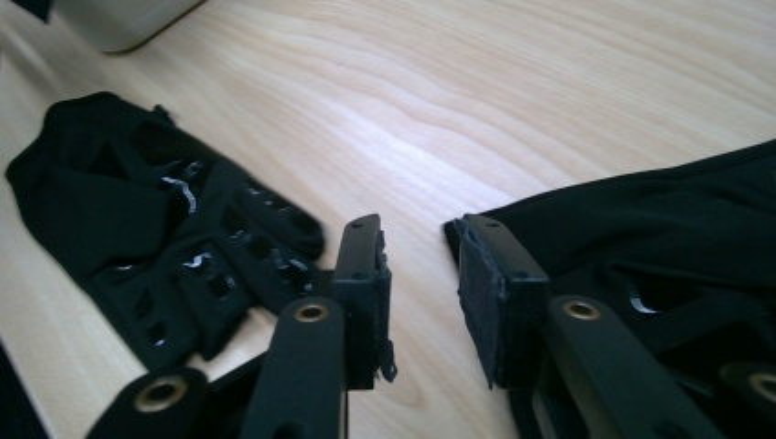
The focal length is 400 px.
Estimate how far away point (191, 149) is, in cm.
21.8
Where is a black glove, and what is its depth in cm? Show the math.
Location: (183, 246)
Edges: (81, 285), (227, 159)
Apparent span = √((227 - 81)² + (285 - 159)²) = 193 px
Physical span ≈ 9.4 cm
Depth = focal length × physical span / apparent span = 400 × 9.4 / 193 = 19.5 cm
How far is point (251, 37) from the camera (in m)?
0.279
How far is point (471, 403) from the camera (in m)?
0.159
